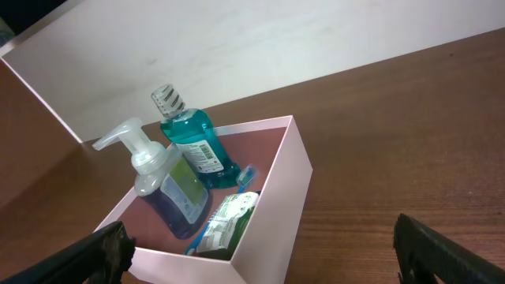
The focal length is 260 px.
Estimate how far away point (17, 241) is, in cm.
53.9
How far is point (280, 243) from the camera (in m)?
0.248
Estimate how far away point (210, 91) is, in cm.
70.6
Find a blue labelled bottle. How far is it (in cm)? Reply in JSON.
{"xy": [186, 123], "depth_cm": 33.2}
